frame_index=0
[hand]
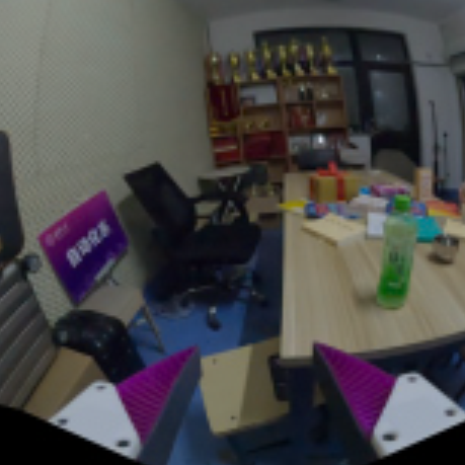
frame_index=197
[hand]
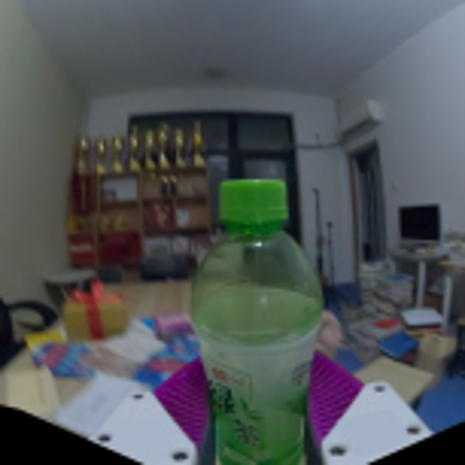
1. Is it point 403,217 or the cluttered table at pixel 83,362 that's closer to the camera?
the cluttered table at pixel 83,362
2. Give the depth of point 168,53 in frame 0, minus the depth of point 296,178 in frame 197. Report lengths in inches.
-55.3 in
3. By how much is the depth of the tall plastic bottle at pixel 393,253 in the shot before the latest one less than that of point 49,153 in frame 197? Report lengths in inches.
69.4 in
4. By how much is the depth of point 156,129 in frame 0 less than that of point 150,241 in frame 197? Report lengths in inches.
37.8 in
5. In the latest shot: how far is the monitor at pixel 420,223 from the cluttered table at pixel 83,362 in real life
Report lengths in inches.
103.9 in
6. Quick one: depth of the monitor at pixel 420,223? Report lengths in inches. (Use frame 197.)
79.9 in
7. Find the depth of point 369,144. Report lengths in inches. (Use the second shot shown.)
112.6 in
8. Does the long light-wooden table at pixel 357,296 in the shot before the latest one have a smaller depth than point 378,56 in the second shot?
yes
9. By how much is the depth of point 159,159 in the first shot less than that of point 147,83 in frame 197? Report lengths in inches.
30.2 in
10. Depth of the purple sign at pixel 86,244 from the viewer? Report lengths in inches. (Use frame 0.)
50.0 in
